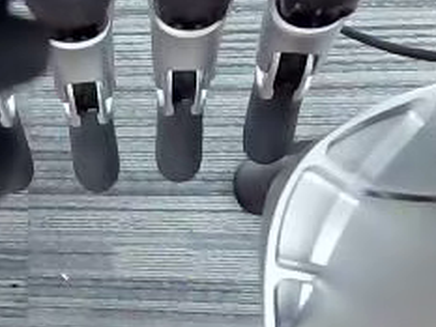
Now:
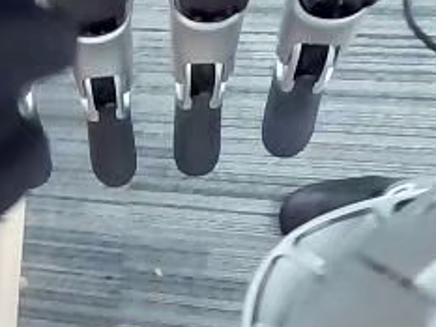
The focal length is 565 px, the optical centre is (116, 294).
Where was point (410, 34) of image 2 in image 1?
hidden
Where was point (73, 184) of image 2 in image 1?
out of view
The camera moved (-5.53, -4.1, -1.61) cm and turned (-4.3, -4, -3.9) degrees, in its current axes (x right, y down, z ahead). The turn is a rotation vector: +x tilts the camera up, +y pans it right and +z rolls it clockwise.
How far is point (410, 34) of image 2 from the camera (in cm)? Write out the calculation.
Match in image 1: hidden, so can't triangulate
Depth ≈ 53.0 cm
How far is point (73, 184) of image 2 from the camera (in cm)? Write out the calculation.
Match in image 1: out of view, so can't triangulate
Depth ≈ 62.0 cm
